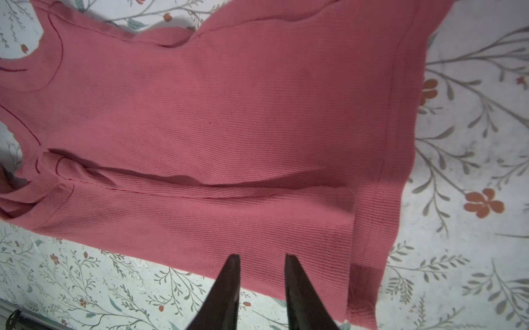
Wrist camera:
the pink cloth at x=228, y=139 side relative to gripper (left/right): left
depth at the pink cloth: 15 cm
